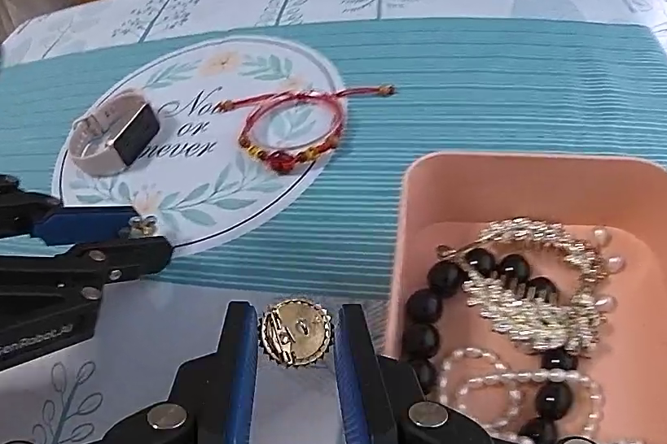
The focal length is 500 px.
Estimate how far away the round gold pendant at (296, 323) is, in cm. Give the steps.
Real span: about 1.8 cm
Edges: (296, 298), (296, 367)
Span in pixels = 367 - 298 = 69 px
Distance = focal length * real span / span in pixels = 500 * 1.8 / 69 = 13.0 cm
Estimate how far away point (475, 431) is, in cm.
7.2
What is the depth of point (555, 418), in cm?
15.2
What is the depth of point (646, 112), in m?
0.246
